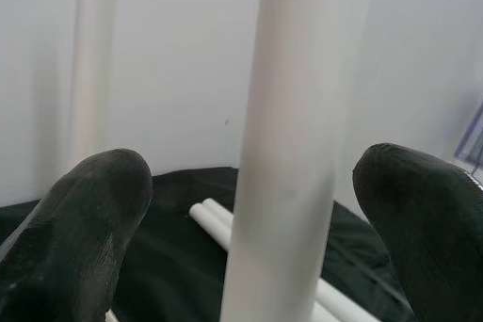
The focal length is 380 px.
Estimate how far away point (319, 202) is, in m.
0.098
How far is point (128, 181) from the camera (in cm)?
8.7
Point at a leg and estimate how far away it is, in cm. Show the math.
Pixel: (292, 154)
Opposite edges: (244, 138), (341, 150)
Span in the image = sqrt((341 - 244)^2 + (150 - 138)^2) = 98 px
Real span: about 2.6 cm
Distance = focal length * real span / span in the image = 380 * 2.6 / 98 = 10.1 cm
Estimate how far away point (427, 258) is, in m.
0.072
